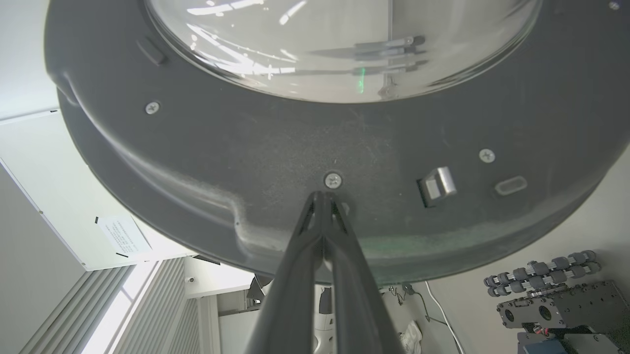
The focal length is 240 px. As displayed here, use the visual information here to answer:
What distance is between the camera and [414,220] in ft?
0.380

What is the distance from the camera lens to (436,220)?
0.382 ft
